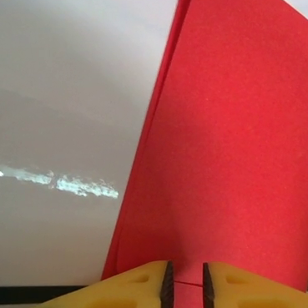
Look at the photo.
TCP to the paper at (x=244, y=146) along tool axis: 3.6cm.
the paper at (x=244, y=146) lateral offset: 1.9cm right.
